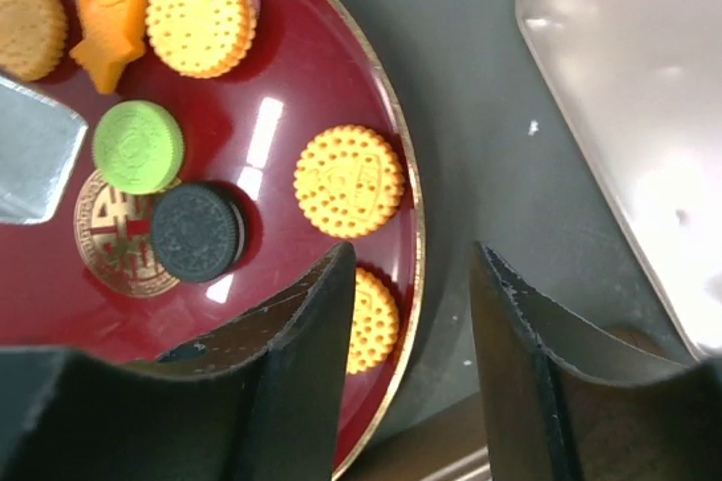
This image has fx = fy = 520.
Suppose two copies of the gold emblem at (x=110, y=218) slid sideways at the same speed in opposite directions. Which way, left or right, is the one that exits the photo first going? left
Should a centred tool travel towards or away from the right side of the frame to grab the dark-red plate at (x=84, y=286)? away from
